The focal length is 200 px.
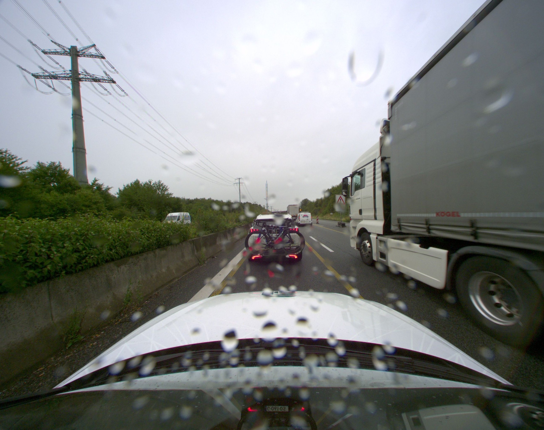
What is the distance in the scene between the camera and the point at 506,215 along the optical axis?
88.2 inches

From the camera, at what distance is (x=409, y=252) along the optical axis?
13.1 feet

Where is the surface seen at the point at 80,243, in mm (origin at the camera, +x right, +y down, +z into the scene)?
(-2708, 401, 2820)

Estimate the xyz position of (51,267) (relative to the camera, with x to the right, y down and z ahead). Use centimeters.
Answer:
(-264, 63, 239)

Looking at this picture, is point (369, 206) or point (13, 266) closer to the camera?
point (13, 266)

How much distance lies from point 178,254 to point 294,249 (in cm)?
315

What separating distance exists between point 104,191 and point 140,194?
5.30 metres

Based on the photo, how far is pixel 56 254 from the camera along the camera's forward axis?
2546 millimetres

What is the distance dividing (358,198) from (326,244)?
426 centimetres

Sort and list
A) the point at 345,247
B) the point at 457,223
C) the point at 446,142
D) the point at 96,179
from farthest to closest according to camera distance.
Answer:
1. the point at 96,179
2. the point at 345,247
3. the point at 446,142
4. the point at 457,223

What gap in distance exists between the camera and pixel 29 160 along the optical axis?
26.0 metres

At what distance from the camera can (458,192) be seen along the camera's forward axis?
283 centimetres

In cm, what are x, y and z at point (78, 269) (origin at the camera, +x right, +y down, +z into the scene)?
(-265, 74, 274)

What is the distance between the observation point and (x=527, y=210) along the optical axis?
6.64ft

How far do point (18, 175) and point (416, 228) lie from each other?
3133cm

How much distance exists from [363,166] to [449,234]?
11.8ft

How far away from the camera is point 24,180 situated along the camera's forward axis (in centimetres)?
1895

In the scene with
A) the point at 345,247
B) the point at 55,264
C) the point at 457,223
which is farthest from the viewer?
the point at 345,247

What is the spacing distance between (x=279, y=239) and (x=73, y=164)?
326 feet

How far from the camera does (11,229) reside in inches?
95.5

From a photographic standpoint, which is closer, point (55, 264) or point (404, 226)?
point (55, 264)

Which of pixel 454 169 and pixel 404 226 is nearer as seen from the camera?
pixel 454 169

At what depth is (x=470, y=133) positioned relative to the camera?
2.66m
